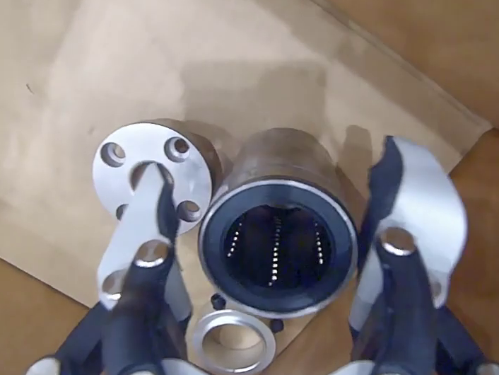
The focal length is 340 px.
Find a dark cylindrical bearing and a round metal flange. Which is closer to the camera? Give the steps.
Dark cylindrical bearing: at (278, 250), depth ~ 11.3 cm
Round metal flange: at (124, 154), depth ~ 15.0 cm
Depths: 11.3 < 15.0
Closer: dark cylindrical bearing
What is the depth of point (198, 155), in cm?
14.4
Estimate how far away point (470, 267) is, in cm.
12.9
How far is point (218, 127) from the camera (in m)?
0.163
